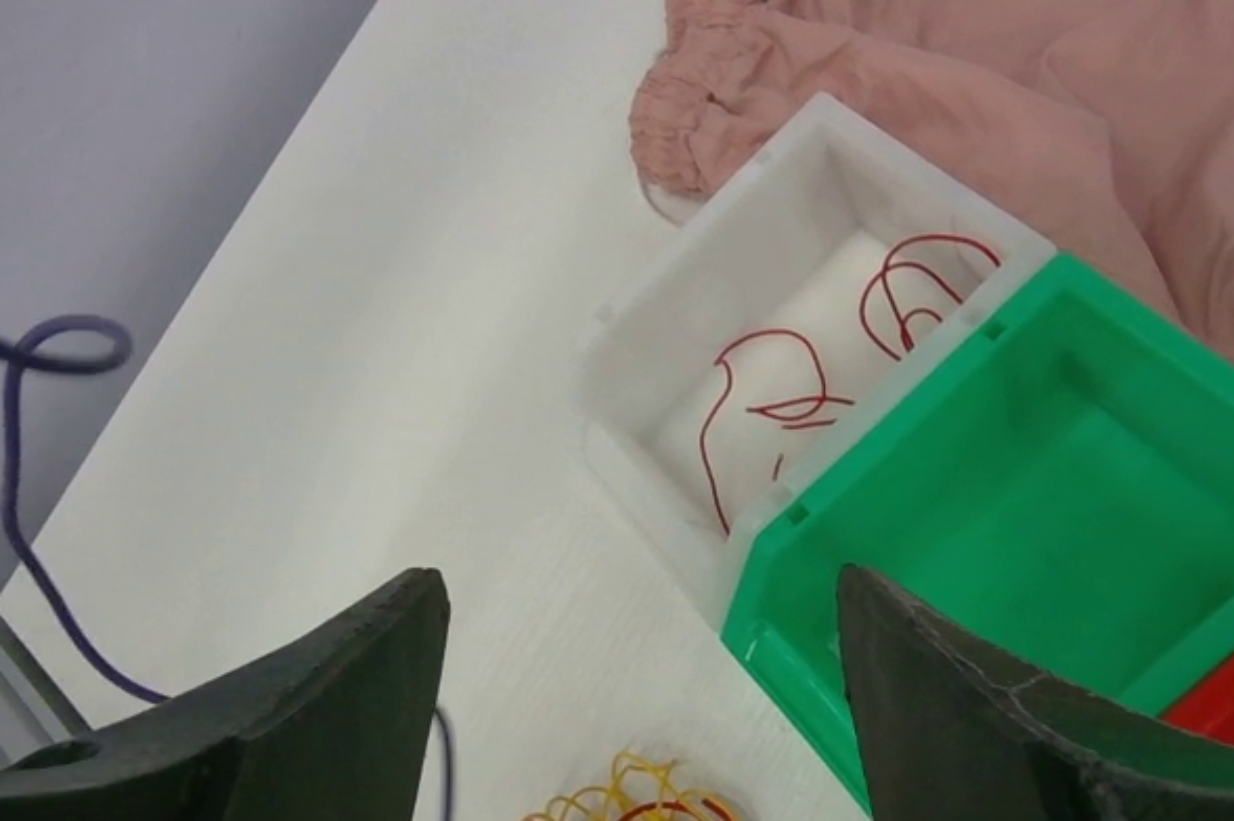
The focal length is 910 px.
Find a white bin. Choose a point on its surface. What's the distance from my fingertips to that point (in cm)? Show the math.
Where the fingertips would meet: pixel (635, 582), depth ≈ 15.0 cm
White bin: pixel (769, 262), depth ≈ 40.1 cm
Ahead = object depth - fingertip depth = 40.1 - 15.0 = 25.1 cm
Right of the fingertips ≈ 5.7 cm
Down from the fingertips ≈ -11.3 cm
Total distance = sqrt(ahead^2 + right^2 + down^2) = sqrt(25.1^2 + 5.7^2 + (-11.3)^2) = 28.1 cm
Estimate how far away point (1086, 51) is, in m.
0.370
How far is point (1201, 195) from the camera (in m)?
0.335
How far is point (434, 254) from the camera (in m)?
0.537
